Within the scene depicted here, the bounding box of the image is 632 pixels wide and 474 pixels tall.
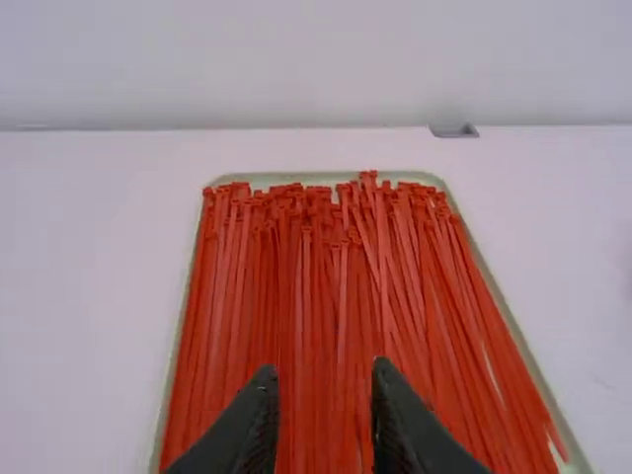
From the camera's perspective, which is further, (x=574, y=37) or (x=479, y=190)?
(x=574, y=37)

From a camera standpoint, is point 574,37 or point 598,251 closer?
point 598,251

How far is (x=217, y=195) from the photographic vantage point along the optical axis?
390 millimetres

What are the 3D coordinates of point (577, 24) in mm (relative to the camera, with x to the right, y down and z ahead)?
(325, -279, 491)

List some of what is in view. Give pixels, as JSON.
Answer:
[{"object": "ties", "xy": [336, 276]}]

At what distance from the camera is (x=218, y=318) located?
297 millimetres

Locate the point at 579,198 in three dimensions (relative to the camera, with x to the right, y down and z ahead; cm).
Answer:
(29.5, -4.8, 44.3)

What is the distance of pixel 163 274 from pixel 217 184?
0.418 feet

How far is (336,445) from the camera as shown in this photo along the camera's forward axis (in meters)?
0.238

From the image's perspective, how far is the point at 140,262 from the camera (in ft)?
1.119

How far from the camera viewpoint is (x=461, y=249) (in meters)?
0.362

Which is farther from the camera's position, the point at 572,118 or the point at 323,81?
the point at 572,118

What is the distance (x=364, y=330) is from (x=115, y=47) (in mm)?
440

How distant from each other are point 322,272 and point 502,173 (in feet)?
0.930

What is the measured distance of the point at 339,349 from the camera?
0.283 metres

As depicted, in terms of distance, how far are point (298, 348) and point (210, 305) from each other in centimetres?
8.0

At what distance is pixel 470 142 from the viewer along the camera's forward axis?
52.4 cm

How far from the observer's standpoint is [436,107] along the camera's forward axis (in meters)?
0.551
